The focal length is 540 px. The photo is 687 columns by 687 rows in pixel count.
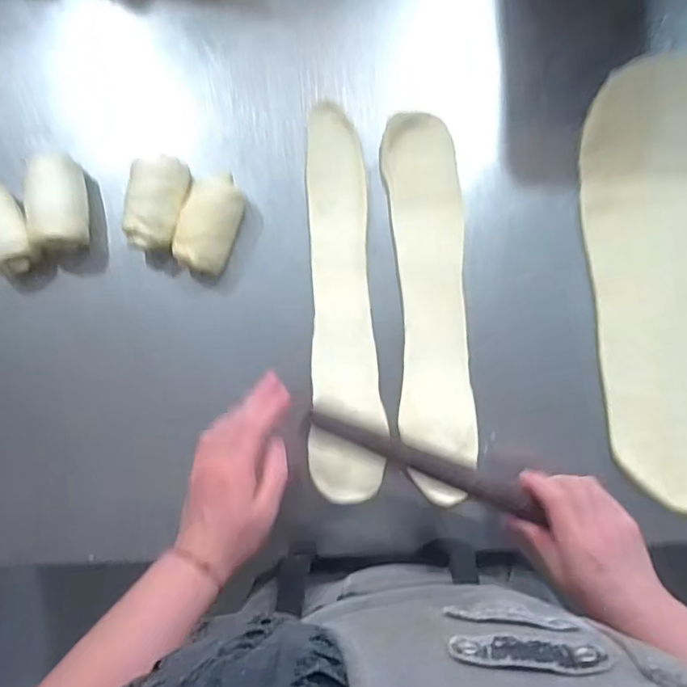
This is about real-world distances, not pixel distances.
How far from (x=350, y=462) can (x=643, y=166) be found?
433mm

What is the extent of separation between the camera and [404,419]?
0.553 meters

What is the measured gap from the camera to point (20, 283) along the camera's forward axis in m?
0.576

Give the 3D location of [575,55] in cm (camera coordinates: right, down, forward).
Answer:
(25.0, -30.9, 58.5)

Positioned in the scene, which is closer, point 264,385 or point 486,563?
point 264,385

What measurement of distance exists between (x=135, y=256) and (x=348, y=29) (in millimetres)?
337

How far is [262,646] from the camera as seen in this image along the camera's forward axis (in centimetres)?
22.9

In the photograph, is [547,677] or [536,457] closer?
[547,677]

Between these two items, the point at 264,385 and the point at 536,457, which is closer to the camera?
the point at 264,385

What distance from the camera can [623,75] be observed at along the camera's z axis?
0.569m

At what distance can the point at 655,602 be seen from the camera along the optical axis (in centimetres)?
42.0

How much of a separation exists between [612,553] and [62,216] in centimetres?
58.5

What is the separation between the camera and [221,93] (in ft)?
1.913

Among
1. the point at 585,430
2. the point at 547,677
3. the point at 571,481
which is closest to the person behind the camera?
the point at 547,677

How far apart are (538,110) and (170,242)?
41.2 centimetres

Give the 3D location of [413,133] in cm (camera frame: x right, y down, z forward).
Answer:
(7.3, -21.8, 56.6)

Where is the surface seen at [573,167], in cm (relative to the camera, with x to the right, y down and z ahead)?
(24.5, -18.7, 57.9)

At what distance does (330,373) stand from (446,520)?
20.0 centimetres

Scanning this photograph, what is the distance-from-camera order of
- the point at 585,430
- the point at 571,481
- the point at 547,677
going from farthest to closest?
the point at 585,430 > the point at 571,481 > the point at 547,677

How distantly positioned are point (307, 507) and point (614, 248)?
0.423 m

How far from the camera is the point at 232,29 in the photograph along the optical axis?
1.938 feet

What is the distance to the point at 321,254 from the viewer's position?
564 mm

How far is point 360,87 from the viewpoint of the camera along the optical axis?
0.578 m
